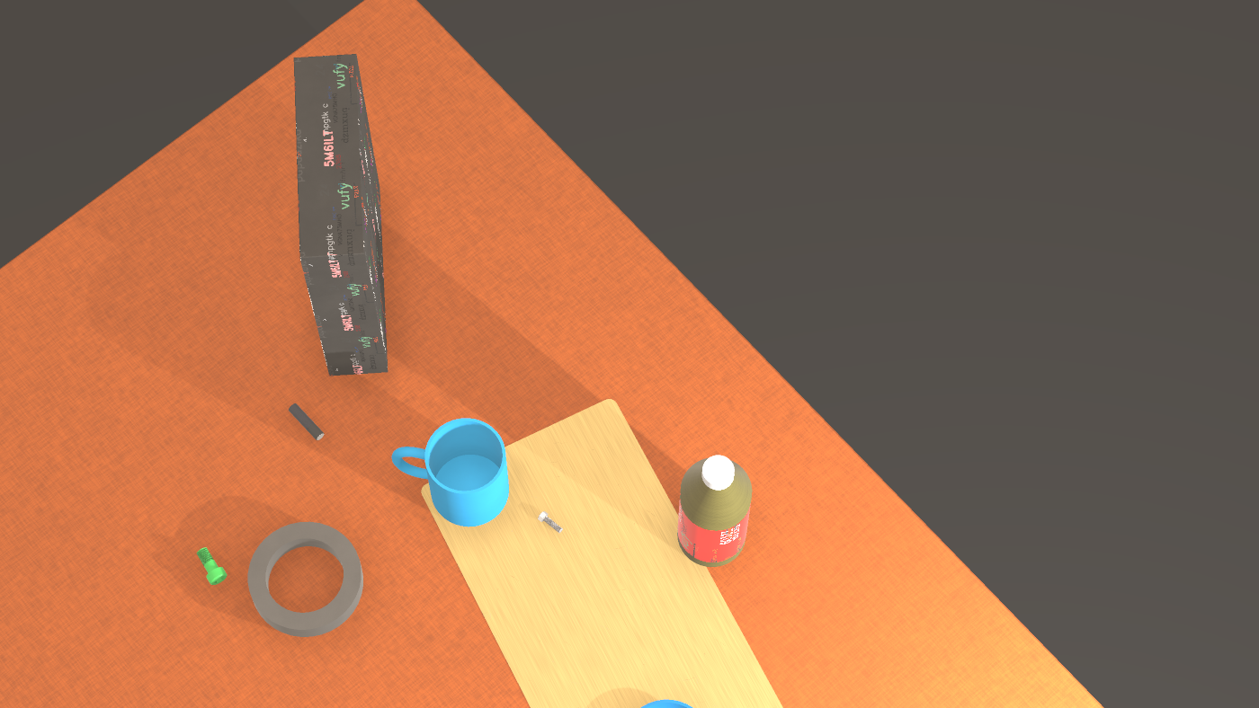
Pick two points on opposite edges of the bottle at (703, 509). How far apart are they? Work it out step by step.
Real span ~ 6.6 cm
Edges: (679, 508), (748, 513)
Span in pixels = sqrt((748 - 679)**2 + (513 - 508)**2) = 69 px
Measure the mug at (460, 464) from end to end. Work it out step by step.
Real span ~ 10.3 cm
Edges: (432, 434), (502, 509)
Span in pixels = sqrt((502 - 432)**2 + (509 - 434)**2) = 103 px
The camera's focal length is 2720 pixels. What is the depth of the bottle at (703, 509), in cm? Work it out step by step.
Depth = focal length * real span / span in pixels = 2720 * 6.6 / 69 = 260.2 cm
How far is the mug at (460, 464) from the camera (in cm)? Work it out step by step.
Depth = focal length * real span / span in pixels = 2720 * 10.3 / 103 = 272.0 cm
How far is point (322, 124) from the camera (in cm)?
254.9
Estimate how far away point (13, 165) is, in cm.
379.3
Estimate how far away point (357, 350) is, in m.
2.706
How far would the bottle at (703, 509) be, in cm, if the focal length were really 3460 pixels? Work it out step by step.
Depth = focal length * real span / span in pixels = 3460 * 6.6 / 69 = 331.0 cm
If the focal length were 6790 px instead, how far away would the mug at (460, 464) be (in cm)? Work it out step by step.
Depth = focal length * real span / span in pixels = 6790 * 10.3 / 103 = 679.0 cm
